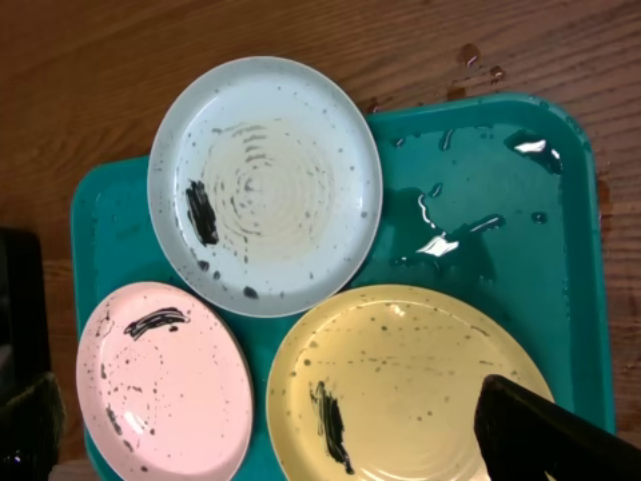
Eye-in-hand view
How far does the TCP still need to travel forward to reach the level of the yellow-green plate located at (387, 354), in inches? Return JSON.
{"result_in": 6.6}
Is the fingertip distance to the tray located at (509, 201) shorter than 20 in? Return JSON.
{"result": true}
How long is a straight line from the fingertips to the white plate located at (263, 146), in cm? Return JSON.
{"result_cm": 25.2}
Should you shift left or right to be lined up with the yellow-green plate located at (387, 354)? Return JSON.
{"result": "right"}
